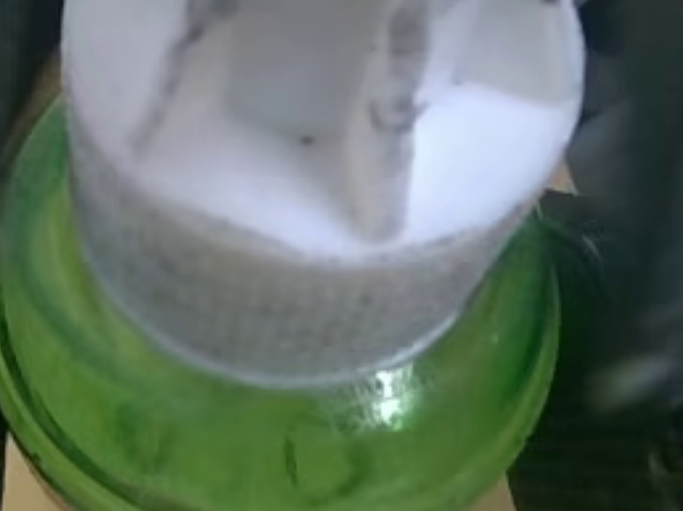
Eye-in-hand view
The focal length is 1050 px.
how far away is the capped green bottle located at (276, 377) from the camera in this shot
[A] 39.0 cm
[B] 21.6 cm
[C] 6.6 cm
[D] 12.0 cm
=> C
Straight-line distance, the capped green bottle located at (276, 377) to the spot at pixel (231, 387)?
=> 0.3 cm
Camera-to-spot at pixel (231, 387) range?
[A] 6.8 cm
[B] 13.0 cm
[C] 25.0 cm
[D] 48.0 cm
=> A
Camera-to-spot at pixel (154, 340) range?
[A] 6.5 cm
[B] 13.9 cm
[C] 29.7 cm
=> A
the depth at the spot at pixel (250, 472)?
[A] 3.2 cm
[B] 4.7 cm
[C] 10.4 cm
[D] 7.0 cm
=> D
